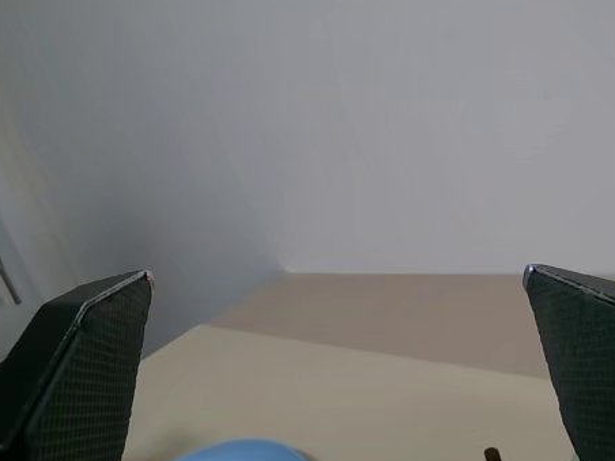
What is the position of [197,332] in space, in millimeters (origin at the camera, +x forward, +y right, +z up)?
(860, -178, -165)

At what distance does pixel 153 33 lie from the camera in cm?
90.0

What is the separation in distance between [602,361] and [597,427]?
11mm

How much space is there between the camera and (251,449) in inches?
18.48

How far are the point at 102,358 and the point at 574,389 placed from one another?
2.90 inches

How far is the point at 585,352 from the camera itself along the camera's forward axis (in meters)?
0.083

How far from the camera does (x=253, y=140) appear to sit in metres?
0.873

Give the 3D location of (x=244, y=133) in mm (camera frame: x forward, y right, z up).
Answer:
(879, -104, 157)

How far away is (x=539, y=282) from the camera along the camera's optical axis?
0.325 feet

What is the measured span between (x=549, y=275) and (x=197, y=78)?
0.860 meters

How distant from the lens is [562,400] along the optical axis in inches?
3.60

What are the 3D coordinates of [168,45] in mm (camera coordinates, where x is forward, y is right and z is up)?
(893, -232, 307)

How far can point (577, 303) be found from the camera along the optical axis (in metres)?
0.085

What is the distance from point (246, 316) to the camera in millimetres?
848

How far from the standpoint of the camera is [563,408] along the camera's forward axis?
0.299 feet
